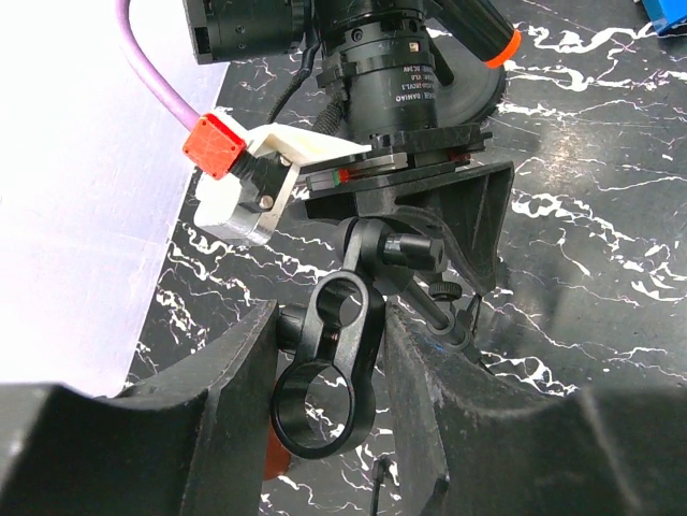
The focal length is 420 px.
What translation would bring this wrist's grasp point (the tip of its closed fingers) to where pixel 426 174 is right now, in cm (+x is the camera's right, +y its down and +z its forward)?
(4.4, -5.8, 4.5)

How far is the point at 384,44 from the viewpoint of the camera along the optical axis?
20.1 centimetres

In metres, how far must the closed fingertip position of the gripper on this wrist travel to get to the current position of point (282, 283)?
0.418

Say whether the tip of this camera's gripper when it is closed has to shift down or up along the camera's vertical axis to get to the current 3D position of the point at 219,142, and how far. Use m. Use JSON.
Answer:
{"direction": "up", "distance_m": 0.062}

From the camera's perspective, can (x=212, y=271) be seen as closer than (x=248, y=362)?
No

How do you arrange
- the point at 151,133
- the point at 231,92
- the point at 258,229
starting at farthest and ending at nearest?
the point at 231,92, the point at 151,133, the point at 258,229

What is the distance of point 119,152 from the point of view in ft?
1.968

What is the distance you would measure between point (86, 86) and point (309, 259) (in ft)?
1.214

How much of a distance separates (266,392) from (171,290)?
656 millimetres

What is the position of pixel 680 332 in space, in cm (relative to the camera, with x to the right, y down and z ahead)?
(28.3, 5.8, 34.2)

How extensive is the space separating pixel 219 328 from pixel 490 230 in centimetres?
45.8

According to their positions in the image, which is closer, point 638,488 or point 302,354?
point 638,488

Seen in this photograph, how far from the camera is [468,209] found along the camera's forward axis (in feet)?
0.763

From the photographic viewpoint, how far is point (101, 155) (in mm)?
581

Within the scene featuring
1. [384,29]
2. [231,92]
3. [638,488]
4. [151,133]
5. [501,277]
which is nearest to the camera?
[638,488]

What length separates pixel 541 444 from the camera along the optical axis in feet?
0.103

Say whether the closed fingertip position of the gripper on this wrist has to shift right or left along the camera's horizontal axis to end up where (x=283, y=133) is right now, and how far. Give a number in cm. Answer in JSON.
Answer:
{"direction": "left", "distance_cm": 1.9}

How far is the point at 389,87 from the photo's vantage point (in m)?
0.205

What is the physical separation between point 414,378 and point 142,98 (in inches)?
25.70

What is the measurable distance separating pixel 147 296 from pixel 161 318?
51 mm

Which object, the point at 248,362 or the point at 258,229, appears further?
the point at 258,229

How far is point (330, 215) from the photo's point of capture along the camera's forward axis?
0.773ft

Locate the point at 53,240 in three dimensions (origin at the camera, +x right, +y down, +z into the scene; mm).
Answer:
(-383, -29, 564)

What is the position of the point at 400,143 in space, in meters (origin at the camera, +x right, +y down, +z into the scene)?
(0.029, -0.052, 0.184)

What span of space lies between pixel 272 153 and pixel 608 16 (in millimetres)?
422

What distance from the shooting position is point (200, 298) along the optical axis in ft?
2.098

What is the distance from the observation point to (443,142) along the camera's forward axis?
0.205m
